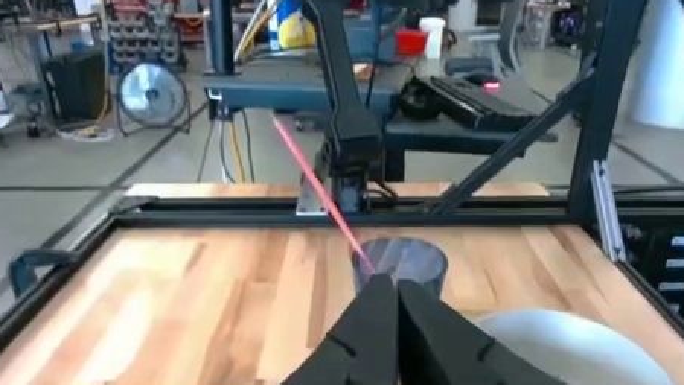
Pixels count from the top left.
Q: Give the depth of the surface at [221, 113] relative to the camera. [centimeters]
A: 119.6 cm
Q: How far from the camera would you say the surface at [424, 245] is (centimeters)?
A: 48.2 cm
Q: Checking: how far is the surface at [143, 15] from my camera right now (centimeters)?
A: 421.5 cm
Q: The surface at [268, 209] or the surface at [133, 41]: which one is farther away from the camera?
A: the surface at [133, 41]
Q: Would you say the surface at [102, 183] or the surface at [345, 78] is farther from the camera?
A: the surface at [102, 183]
Q: Please give distance of the surface at [102, 183] from the surface at [133, 41]. [centimeters]
A: 165.5 cm
Q: Between the surface at [143, 15] and the surface at [221, 113], what's the distance (centimeters)?
A: 355.5 cm
Q: Please compute the straight-line distance between the surface at [345, 78] and the surface at [268, 209]. [centimeters]
A: 24.6 cm
